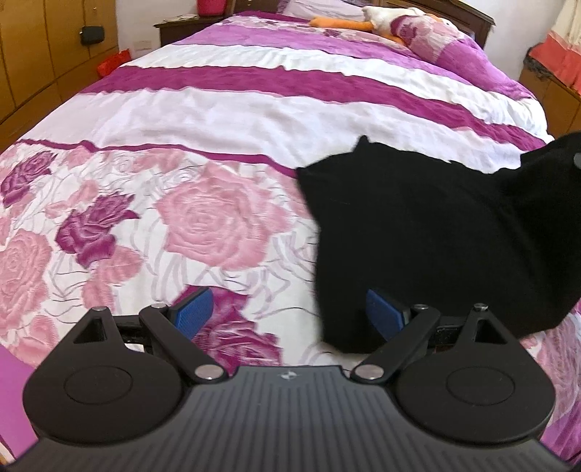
the surface at (84, 256) camera range = 19 cm
the surface at (147, 198) camera range = 24 cm
the surface at (62, 255) camera range = 18 cm
the surface at (325, 234) camera range = 23 cm
the surface at (175, 373) camera range = 6 cm
the surface at (67, 328) camera range = 15 cm
the surface at (289, 309) observed depth = 19 cm
estimated 3D distance, the surface at (175, 373) to the surface at (289, 309) = 13 cm
